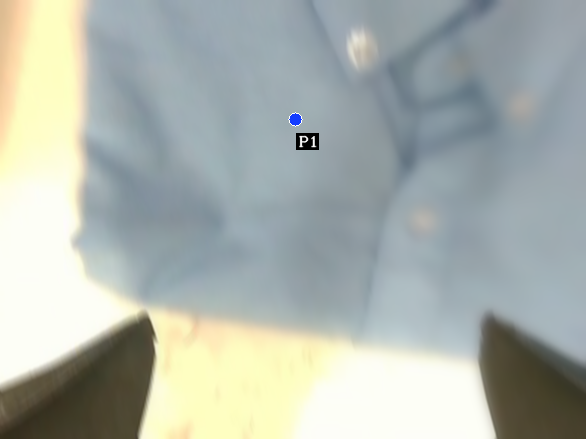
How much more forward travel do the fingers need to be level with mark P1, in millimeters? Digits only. 125
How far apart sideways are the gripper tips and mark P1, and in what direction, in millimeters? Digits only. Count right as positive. -8
